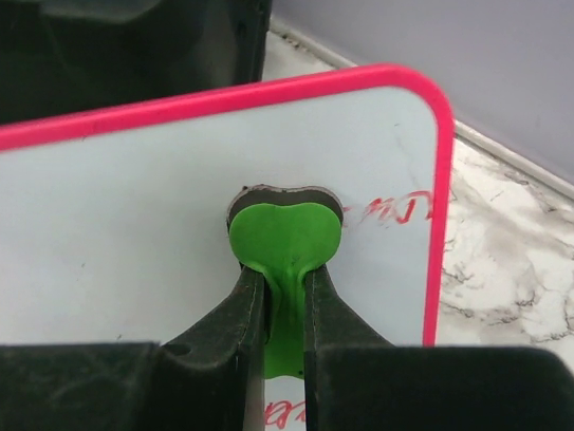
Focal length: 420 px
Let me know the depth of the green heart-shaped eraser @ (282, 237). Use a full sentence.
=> Looking through the camera, the green heart-shaped eraser @ (282, 237) is about 5.1 inches away.
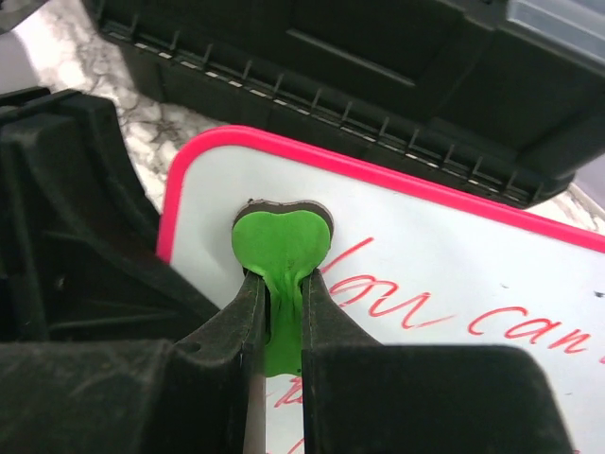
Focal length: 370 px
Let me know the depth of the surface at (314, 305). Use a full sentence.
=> Looking through the camera, the surface at (314, 305) is about 4.3 inches away.
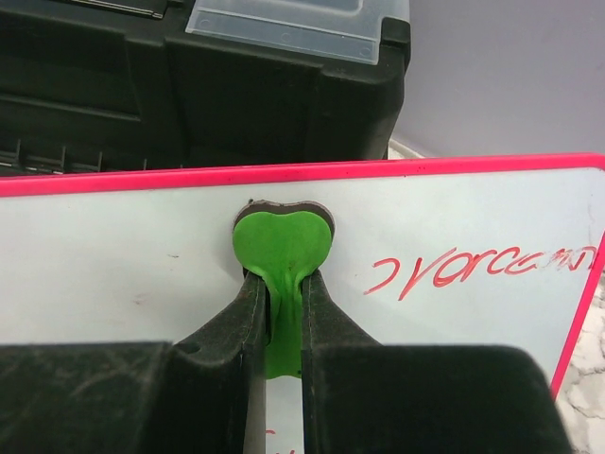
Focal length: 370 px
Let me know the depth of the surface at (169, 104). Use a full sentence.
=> Looking through the camera, the surface at (169, 104) is about 8.5 inches away.
